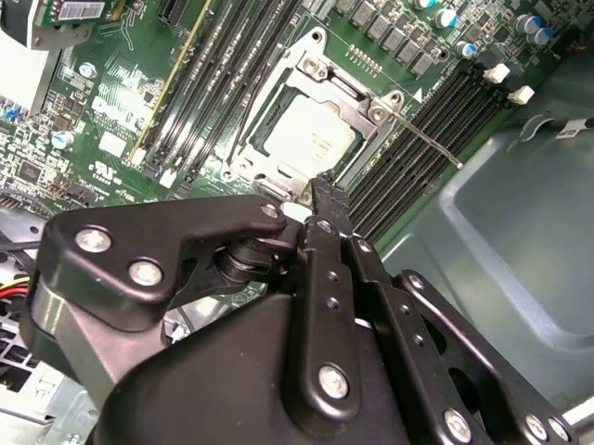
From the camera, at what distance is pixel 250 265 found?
0.113 m

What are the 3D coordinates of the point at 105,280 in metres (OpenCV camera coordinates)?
(-0.034, 0.011, 0.065)

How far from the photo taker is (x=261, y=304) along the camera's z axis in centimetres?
8.6

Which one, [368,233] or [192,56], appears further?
[368,233]

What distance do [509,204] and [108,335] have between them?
196 millimetres

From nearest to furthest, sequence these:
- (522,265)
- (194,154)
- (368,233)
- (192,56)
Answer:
(522,265)
(192,56)
(194,154)
(368,233)

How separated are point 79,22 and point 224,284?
126mm

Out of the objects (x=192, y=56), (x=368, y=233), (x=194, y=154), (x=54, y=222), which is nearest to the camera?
(x=54, y=222)

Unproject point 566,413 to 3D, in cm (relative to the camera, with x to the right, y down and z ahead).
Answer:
(8.6, 6.2, 11.5)

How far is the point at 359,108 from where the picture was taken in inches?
8.18

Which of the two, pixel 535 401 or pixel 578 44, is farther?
pixel 578 44

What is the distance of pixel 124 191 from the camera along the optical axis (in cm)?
23.3

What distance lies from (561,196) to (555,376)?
0.271ft

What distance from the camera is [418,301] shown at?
0.374ft

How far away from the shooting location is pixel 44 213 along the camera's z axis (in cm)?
23.9

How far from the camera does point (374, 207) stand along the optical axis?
0.794ft

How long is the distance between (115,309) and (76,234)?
0.017m

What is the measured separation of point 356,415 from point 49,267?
6.2 centimetres

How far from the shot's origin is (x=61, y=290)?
6.8 cm

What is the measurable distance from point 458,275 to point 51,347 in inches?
7.07

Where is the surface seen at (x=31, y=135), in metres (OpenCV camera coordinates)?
(-0.155, -0.049, 0.213)

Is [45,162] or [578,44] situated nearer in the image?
[578,44]

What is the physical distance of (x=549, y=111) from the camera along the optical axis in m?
0.195
